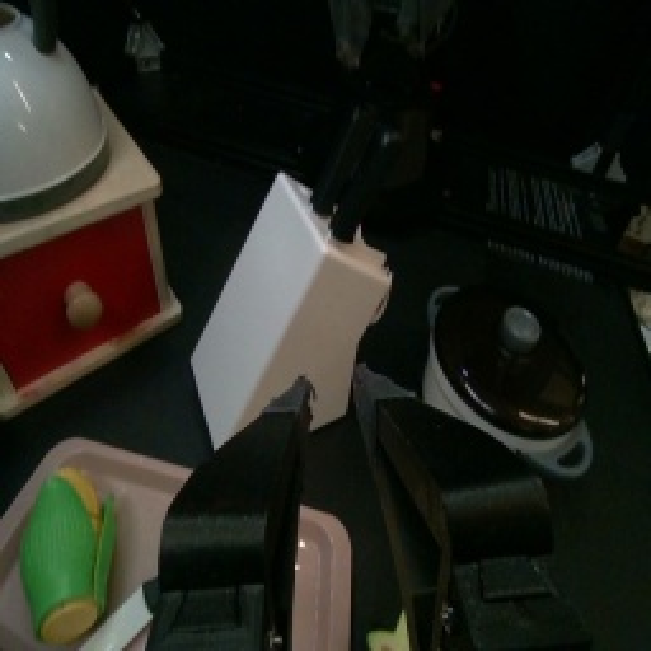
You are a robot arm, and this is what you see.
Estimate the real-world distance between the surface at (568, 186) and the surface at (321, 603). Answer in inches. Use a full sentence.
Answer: The surface at (568, 186) and the surface at (321, 603) sit about 23.0 inches from each other.
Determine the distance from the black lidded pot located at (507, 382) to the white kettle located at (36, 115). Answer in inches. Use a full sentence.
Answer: The 3D distance between the black lidded pot located at (507, 382) and the white kettle located at (36, 115) comes to 13.8 inches.
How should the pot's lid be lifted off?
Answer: By the knob on top
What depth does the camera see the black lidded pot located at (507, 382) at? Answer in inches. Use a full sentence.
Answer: The z-distance from the camera to the black lidded pot located at (507, 382) is 10.9 inches.
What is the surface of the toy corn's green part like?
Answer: It is covered in fine ridges that run along its length.
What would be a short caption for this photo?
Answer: Robot gripper facing a white knife block
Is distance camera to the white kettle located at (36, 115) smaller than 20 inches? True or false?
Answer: true
